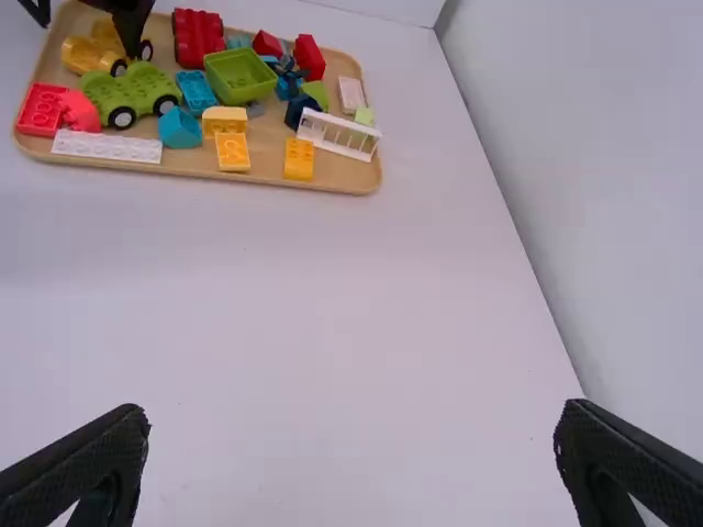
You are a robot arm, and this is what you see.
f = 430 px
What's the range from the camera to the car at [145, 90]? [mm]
458 mm
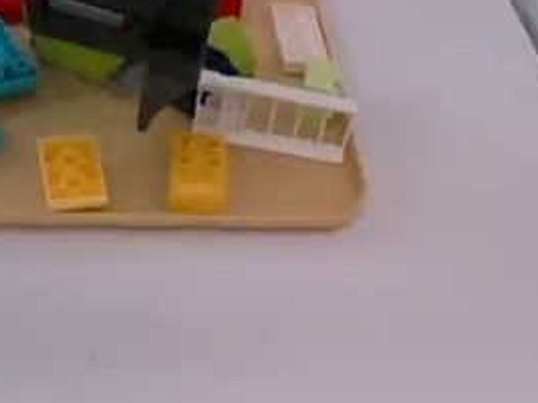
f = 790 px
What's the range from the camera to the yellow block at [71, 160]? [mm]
438 mm
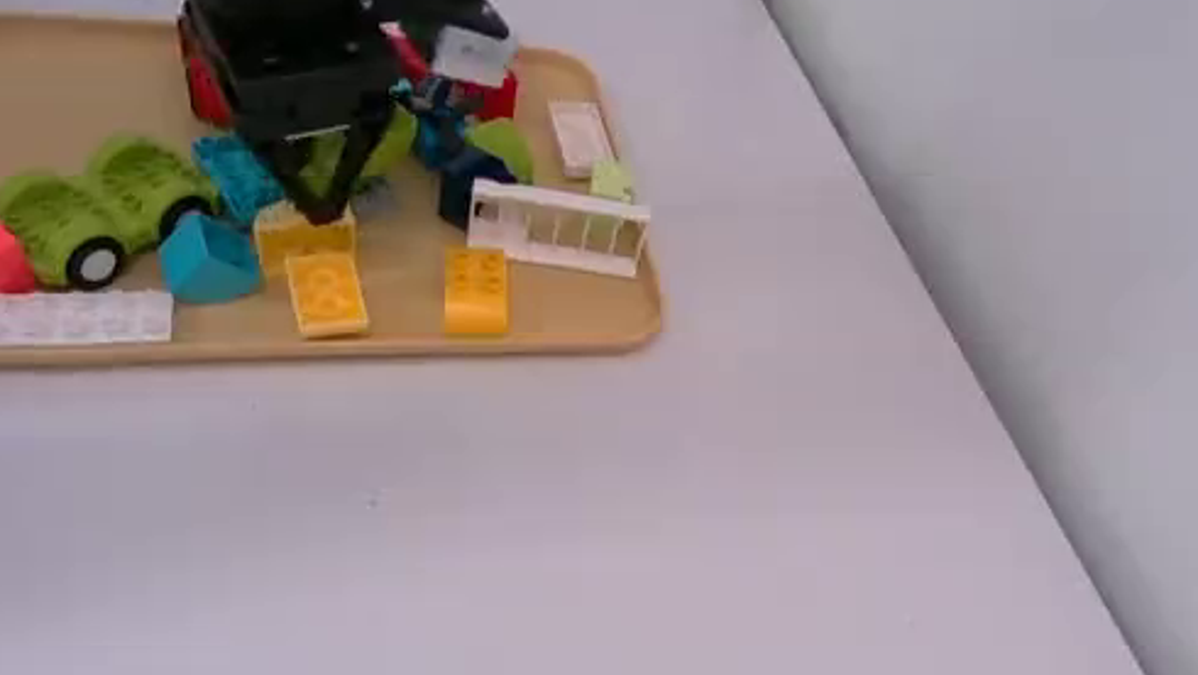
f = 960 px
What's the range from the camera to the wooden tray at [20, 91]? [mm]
528 mm
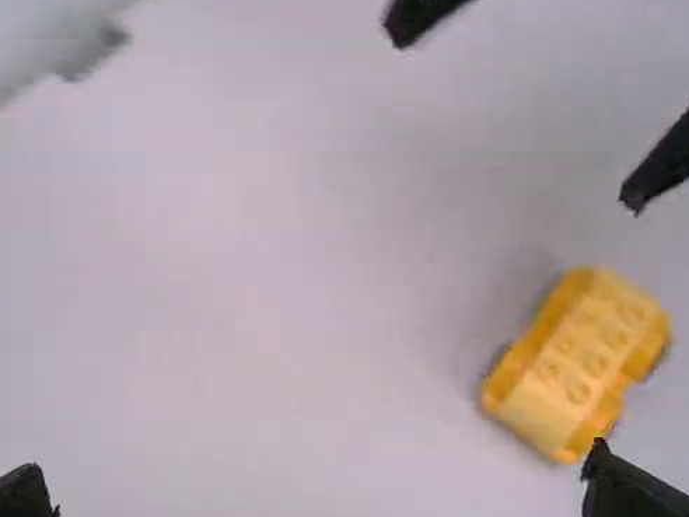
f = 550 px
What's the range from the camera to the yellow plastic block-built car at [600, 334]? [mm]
248 mm
